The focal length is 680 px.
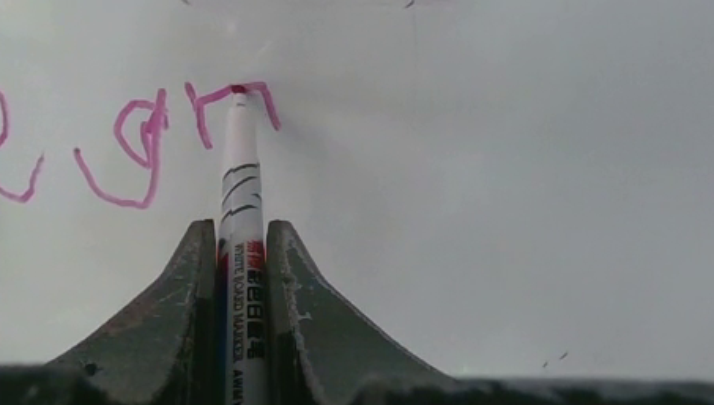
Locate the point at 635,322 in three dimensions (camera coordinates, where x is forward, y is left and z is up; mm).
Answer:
(242, -91, -39)

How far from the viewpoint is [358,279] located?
24.0 centimetres

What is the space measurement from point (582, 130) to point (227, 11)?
0.104 meters

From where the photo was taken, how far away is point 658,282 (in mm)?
231

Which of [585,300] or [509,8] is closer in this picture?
[509,8]

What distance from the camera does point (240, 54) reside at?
0.191m

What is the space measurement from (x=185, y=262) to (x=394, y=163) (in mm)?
110

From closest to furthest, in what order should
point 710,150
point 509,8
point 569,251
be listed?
point 509,8
point 710,150
point 569,251

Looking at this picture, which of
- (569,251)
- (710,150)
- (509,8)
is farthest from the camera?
(569,251)

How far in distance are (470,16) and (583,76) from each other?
3.5cm

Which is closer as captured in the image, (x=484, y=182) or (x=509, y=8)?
(x=509, y=8)

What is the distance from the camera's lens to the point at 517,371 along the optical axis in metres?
0.261

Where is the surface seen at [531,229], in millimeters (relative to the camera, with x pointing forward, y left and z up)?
(221, -53, -8)

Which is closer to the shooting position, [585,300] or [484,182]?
[484,182]

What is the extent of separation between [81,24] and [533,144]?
13.6 cm

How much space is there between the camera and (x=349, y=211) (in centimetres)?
22.3

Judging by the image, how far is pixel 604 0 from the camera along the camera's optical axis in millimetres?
174

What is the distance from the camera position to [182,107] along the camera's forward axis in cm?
20.3

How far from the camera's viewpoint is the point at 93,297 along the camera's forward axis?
10.17 inches

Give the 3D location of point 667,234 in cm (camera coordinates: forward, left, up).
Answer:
(21.8, -9.2, -0.9)

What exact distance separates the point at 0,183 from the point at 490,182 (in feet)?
0.545

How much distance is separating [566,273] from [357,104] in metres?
0.090

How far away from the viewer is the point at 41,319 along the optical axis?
0.884 ft
